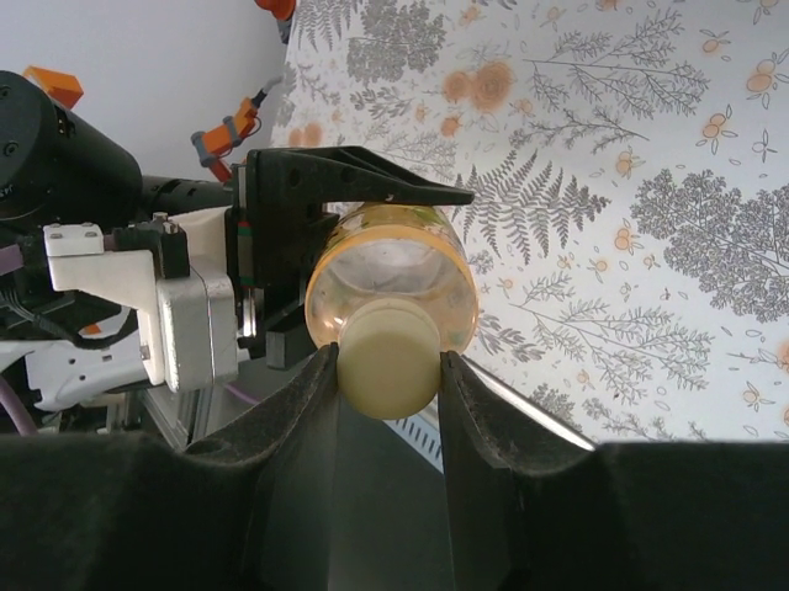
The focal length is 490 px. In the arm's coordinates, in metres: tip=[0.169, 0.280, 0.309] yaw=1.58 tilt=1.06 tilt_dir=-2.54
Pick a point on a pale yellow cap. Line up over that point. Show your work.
Pale yellow cap: at (388, 351)
Where the gripper would land: (391, 355)
Offset right in the picture ≈ 0.011 m
Offset up in the picture ≈ 0.004 m
Picture right, in the arm's axes = (cos(yaw), sin(yaw)) = (cos(1.58), sin(1.58)) = (-0.009, 1.000)
Picture up, in the arm's axes = (-sin(yaw), cos(yaw)) = (-1.000, -0.009)
Move = offset right × picture right + offset up × picture up = 0.011 × (-0.009, 1.000) + 0.004 × (-1.000, -0.009) = (-0.004, 0.011) m
Target = tip + move = (0.169, 0.280) + (-0.004, 0.011) = (0.165, 0.291) m
Distance to move = √((-0.004)² + 0.011²) = 0.012 m
Already lined up (within 0.02 m)? 0.012 < 0.02, so yes
